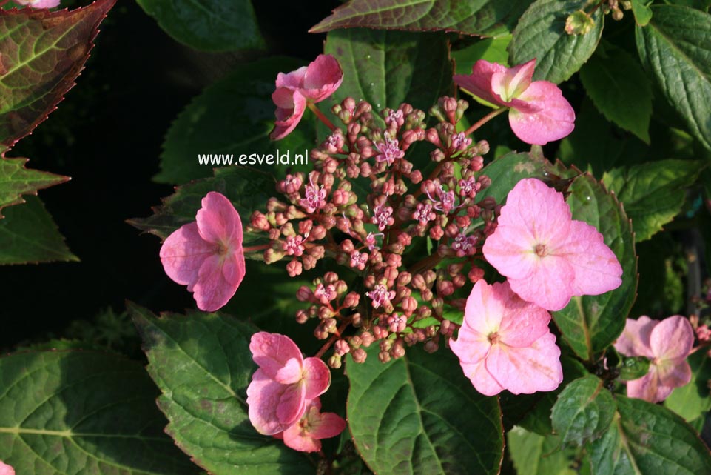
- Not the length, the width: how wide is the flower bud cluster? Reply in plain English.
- I'd say 4.9 cm.
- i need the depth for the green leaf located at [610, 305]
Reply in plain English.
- Approximately 26.0 cm.
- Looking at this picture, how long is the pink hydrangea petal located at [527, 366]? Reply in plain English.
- Roughly 1.6 cm.
